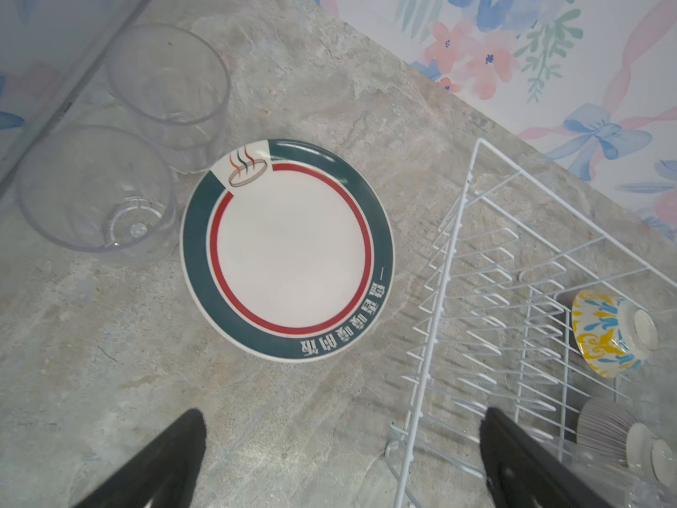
Where along the depth axis is point <397, 56>, counting from the camera? I need it in cm.
Somewhere near 44.7 centimeters.
Determine the additional camera distance of point <633, 73> over point <265, 168>. I need it in cm.
About 11.4 centimeters.
Which is at a greater distance from the camera, point <73, 343> or point <186, 468>?
Probably point <73, 343>.
How far from the camera would you say point <315, 69> is? I need it in cm.
About 38.7 centimeters from the camera.
From this vantage point, how far off is point <439, 362>? I need it in cm.
I'd estimate 34.7 centimeters.
Report the point-to-point distance between point <633, 73> and point <439, 362>. I need it in cm.
Around 46.6 centimeters, point to point.
